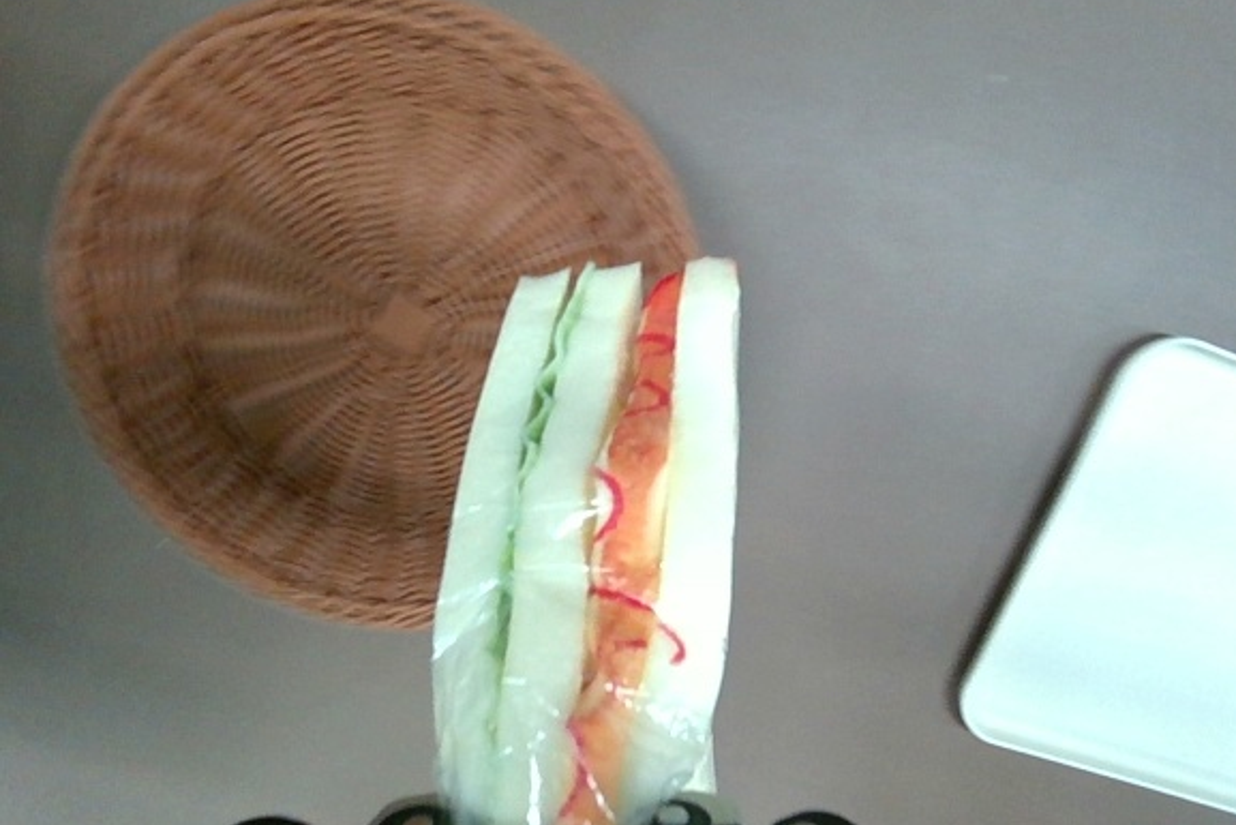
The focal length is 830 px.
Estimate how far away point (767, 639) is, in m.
0.489
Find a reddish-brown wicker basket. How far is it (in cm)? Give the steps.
Location: (311, 198)
Edge pixels: (156, 515), (511, 24)
Apparent span = sqrt((511 - 156)^2 + (515 - 24)^2) = 606 px
Actual span: about 27.7 cm
Distance from the camera = focal length * actual span / apparent span = 830 * 27.7 / 606 = 37.9 cm
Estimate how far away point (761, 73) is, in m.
0.409
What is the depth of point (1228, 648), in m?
0.508
